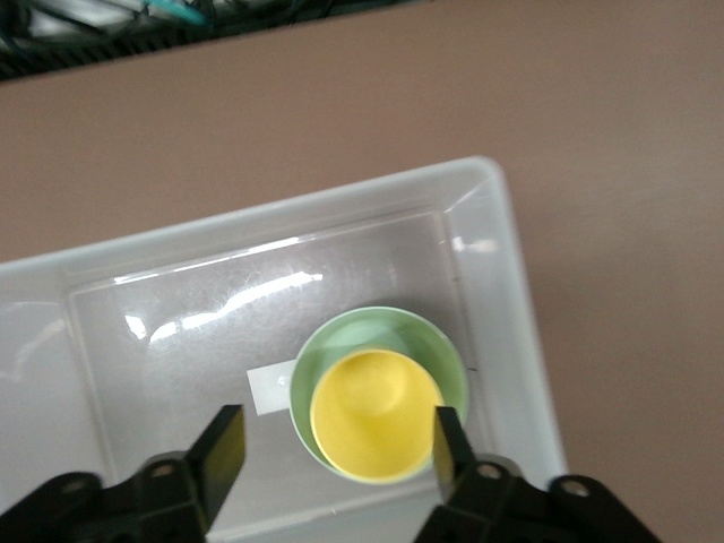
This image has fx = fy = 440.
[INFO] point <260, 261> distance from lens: 0.330 m
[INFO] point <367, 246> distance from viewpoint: 0.332 m
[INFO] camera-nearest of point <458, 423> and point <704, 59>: point <458, 423>
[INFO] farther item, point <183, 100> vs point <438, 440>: point <183, 100>
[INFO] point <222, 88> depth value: 0.327 m
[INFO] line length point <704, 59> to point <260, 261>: 0.379 m
